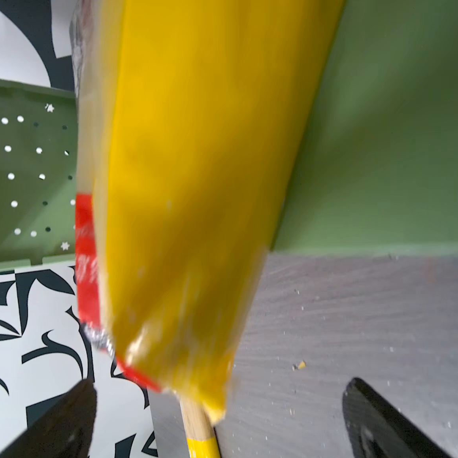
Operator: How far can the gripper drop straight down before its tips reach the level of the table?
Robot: 14.7 cm
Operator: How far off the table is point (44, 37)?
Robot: 17.4 cm
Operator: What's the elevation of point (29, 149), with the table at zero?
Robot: 20.3 cm
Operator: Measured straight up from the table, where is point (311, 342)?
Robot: 0.0 cm
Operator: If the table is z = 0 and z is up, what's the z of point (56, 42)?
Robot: 16.1 cm
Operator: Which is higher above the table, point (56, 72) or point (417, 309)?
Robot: point (56, 72)
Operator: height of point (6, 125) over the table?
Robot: 22.2 cm
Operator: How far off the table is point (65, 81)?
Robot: 15.1 cm
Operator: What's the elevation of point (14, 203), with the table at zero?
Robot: 22.3 cm
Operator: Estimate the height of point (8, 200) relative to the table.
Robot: 22.8 cm
